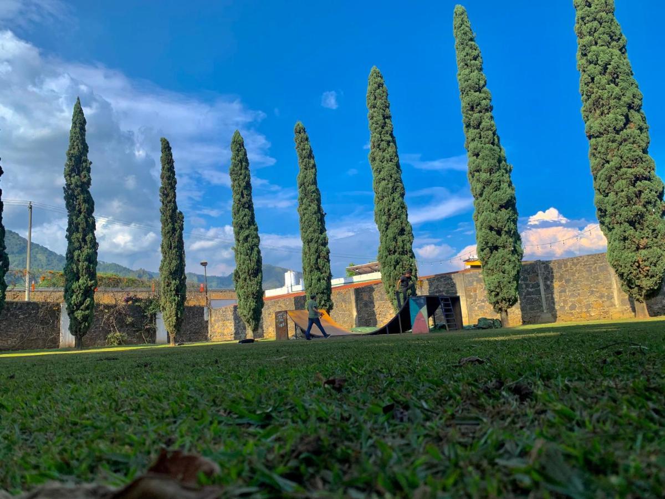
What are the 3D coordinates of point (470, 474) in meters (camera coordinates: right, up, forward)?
(0.24, -0.39, 0.80)

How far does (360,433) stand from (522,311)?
16110 mm

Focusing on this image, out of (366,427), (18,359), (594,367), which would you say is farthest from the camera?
(18,359)

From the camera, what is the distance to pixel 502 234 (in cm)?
1503

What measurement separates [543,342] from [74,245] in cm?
1856

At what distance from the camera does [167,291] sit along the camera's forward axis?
2125cm

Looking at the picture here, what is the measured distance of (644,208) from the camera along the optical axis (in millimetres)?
12695

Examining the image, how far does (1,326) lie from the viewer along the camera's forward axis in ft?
65.3

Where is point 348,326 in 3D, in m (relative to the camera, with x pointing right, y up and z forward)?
(0.70, -3.44, 20.44)

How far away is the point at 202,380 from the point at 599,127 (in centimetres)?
1469

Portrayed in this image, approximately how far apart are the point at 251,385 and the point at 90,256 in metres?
18.8

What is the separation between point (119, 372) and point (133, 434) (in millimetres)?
2415

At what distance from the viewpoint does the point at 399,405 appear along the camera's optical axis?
4.60ft

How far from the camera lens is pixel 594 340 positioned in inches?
147

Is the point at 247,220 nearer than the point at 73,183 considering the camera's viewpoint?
No

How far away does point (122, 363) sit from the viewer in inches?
183

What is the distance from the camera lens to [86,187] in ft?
61.5

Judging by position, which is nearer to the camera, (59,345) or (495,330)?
(495,330)

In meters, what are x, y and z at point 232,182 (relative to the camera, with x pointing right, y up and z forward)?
(-5.01, 3.37, 23.00)

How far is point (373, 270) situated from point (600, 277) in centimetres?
3069

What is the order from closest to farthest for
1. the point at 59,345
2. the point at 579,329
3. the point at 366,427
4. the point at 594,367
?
the point at 366,427
the point at 594,367
the point at 579,329
the point at 59,345

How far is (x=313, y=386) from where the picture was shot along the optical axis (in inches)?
74.8

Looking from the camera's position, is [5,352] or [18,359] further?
[5,352]
